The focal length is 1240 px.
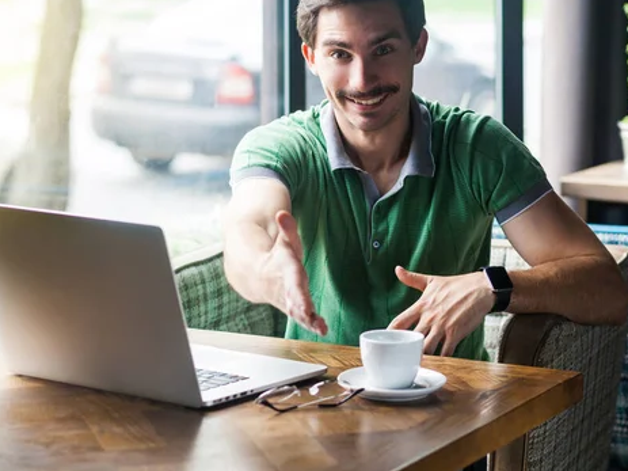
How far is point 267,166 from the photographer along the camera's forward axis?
230 centimetres

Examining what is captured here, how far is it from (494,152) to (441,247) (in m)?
0.20

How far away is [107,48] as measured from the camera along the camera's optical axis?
8.73 ft

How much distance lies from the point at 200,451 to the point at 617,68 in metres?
3.26

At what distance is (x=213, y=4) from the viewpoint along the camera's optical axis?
305 cm

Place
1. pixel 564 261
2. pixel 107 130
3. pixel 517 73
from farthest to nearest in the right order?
pixel 517 73, pixel 107 130, pixel 564 261

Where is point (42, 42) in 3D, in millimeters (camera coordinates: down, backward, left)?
(-376, -2423, 530)

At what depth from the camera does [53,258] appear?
1.61 m

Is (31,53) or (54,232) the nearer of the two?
(54,232)

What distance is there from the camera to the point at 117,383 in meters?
1.64

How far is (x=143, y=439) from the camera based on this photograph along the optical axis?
1.45 metres

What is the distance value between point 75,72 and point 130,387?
1.08 meters

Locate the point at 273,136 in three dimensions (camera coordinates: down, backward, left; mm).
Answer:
(-191, -2392, 78)

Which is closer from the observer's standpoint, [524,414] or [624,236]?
[524,414]

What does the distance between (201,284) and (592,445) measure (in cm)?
83

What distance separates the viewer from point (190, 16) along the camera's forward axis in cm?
296

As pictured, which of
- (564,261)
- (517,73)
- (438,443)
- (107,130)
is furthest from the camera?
(517,73)

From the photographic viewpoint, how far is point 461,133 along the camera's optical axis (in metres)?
2.39

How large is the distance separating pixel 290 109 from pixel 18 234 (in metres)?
1.71

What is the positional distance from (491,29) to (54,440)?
3262mm

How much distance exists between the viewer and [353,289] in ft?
7.69

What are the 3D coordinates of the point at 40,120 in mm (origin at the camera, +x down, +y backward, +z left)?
(-225, -2418, 534)

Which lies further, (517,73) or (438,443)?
(517,73)
